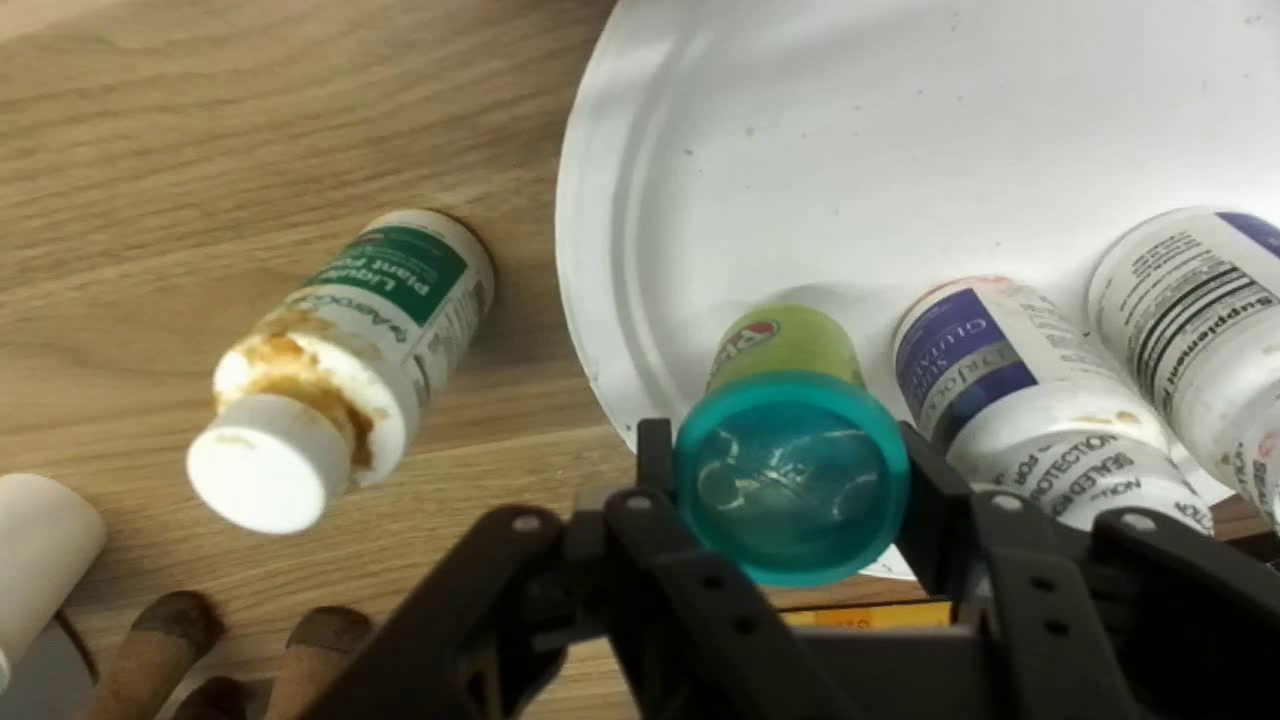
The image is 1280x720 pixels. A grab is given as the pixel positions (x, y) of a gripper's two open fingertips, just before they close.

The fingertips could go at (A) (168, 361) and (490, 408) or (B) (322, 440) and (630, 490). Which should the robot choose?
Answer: A

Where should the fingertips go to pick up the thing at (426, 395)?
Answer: [[142, 329], [513, 440]]

